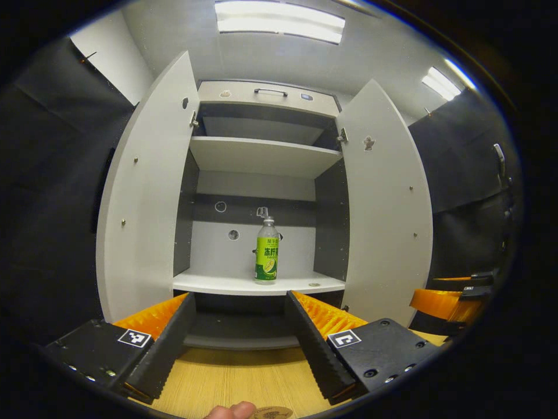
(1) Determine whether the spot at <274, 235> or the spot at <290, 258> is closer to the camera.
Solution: The spot at <274, 235>
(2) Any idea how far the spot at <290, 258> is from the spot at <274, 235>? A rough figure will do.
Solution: 25 cm
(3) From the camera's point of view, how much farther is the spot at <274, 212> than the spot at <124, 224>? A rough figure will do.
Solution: 52 cm
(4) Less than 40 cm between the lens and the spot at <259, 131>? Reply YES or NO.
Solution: NO
